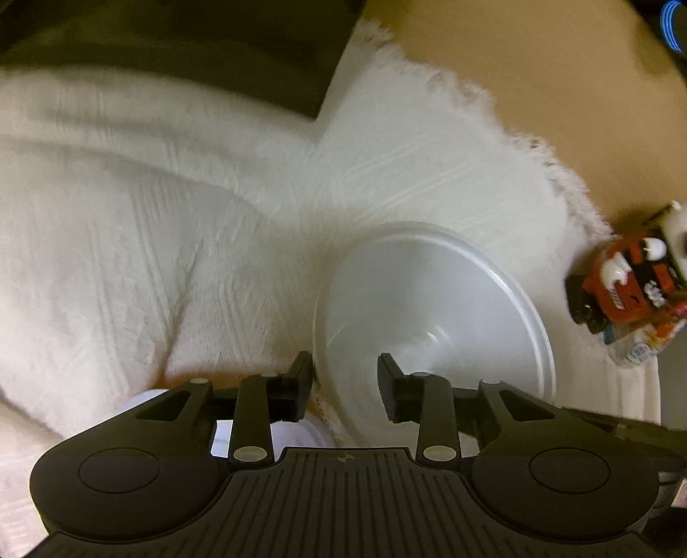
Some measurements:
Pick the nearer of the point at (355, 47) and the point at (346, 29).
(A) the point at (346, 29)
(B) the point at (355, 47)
A
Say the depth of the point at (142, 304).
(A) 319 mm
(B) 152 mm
B
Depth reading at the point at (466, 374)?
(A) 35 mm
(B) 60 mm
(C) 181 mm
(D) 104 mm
C
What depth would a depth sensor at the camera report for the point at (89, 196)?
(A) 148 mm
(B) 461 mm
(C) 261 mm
A
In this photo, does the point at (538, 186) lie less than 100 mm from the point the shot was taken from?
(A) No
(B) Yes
A
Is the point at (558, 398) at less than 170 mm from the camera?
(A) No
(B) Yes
A
